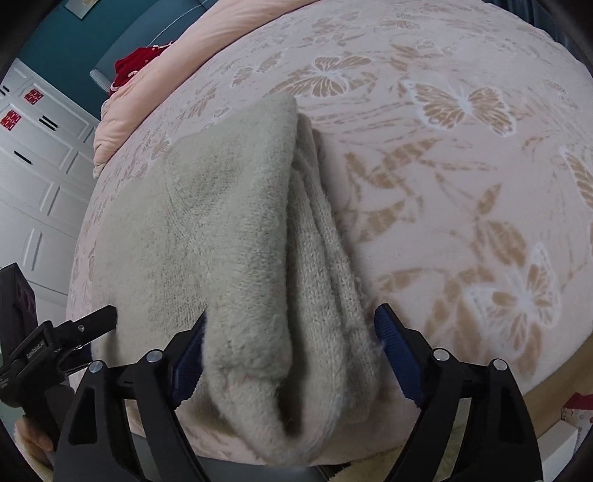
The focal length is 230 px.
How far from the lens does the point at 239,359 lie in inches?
2.73

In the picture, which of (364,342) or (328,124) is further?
(328,124)

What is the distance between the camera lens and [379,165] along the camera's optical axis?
0.152 metres

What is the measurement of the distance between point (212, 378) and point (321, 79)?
1.023ft

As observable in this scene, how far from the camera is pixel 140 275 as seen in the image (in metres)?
0.133

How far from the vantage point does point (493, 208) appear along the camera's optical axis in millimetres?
104

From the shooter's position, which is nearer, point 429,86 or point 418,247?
point 418,247

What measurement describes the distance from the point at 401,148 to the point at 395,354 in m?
0.141

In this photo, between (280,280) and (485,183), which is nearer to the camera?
(280,280)

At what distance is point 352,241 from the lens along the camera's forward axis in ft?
0.464

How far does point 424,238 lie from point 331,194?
7.2 centimetres

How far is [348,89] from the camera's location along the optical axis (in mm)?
200

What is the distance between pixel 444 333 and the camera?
9.8cm

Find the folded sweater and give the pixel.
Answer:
(222, 241)

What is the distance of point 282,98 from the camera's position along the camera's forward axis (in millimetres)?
137

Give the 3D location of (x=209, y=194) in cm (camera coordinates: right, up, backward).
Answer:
(-5.0, 3.1, -12.1)

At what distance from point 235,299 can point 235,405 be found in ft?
0.136

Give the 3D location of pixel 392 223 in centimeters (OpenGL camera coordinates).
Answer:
(5.8, 1.6, -13.3)
